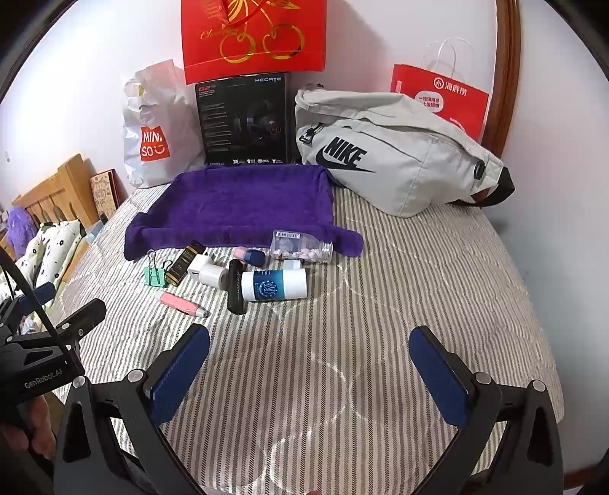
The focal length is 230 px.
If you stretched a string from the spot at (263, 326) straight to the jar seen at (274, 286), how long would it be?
approx. 4.7 cm
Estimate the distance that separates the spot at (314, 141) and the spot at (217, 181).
approx. 22.4 cm
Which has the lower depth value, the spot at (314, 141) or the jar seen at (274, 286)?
the jar seen at (274, 286)
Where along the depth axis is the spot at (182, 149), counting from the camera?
approx. 44.9 cm
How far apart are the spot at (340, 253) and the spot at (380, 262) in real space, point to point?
approx. 5.8 cm
